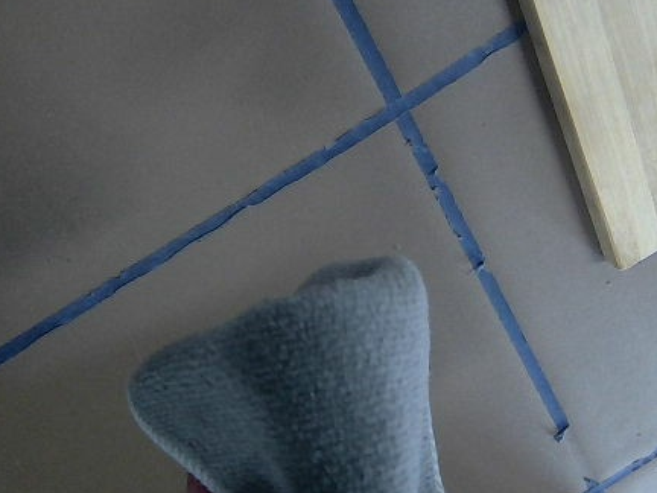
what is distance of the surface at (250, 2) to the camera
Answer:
approx. 359 millimeters
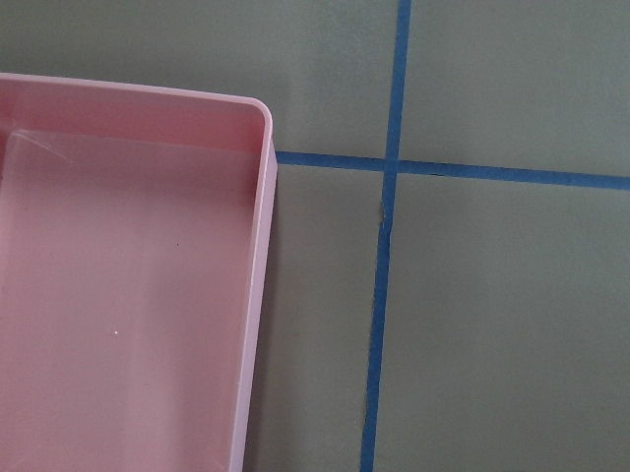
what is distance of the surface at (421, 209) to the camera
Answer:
approx. 362 millimeters
